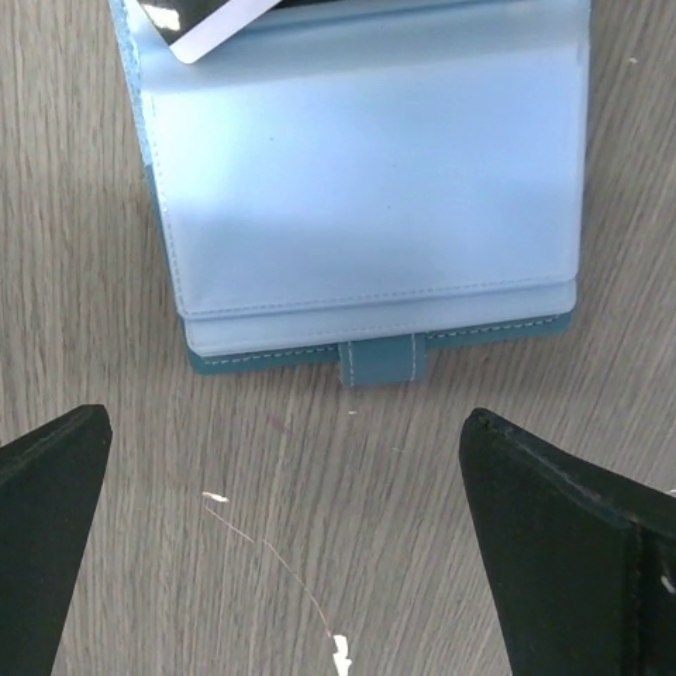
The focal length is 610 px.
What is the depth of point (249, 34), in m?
0.127
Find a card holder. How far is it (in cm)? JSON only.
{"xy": [362, 141], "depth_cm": 13.6}
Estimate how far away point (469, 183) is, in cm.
13.8
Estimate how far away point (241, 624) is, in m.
0.226
